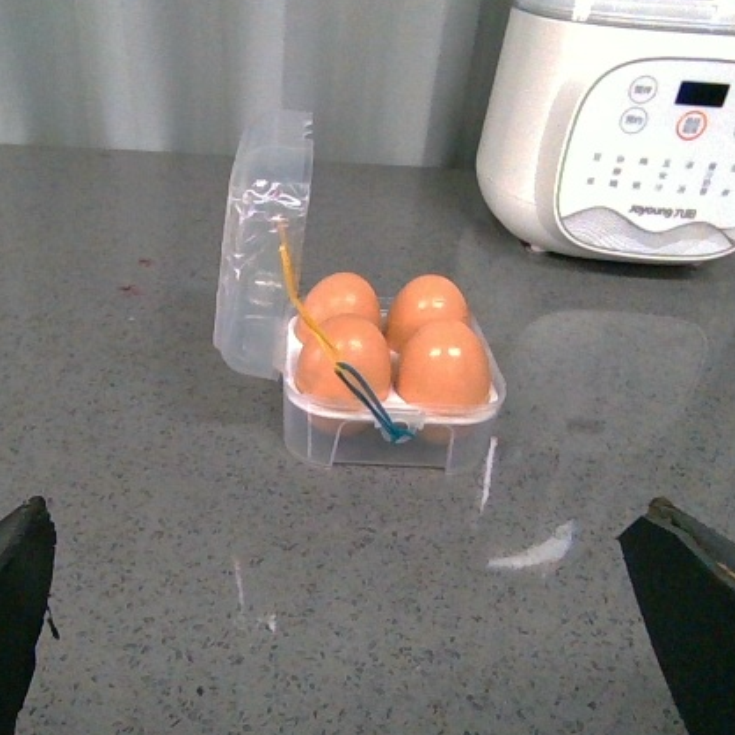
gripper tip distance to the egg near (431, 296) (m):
0.257
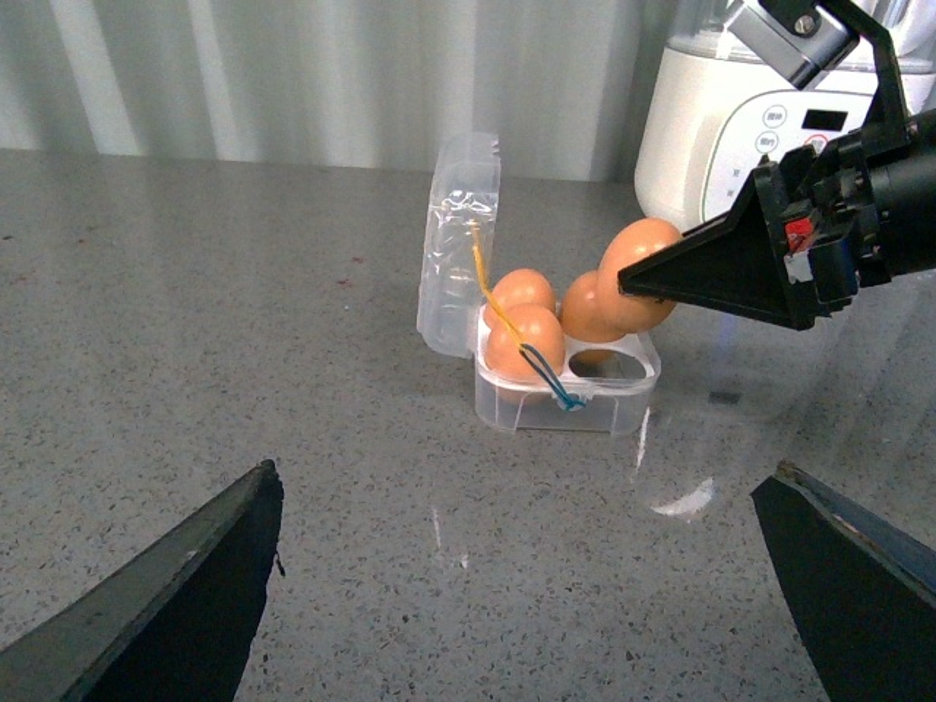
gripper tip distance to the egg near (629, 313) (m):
0.208
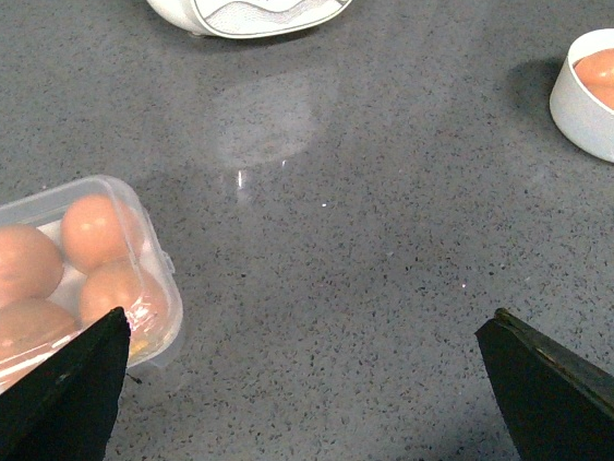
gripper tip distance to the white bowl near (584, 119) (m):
0.338
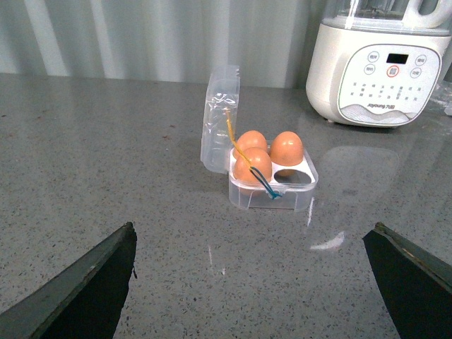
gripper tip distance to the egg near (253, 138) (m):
0.249
